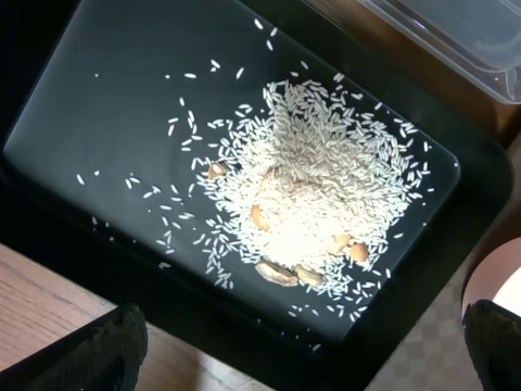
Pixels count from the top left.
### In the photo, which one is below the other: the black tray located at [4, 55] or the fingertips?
The fingertips appear below the black tray located at [4, 55] in the photo.

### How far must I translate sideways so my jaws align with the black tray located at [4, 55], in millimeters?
Around 153 millimeters to the left.

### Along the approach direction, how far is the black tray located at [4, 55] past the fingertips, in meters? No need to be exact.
That'd be 0.12 meters.

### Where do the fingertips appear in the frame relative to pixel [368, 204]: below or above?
The fingertips appear below pixel [368, 204] in the frame.

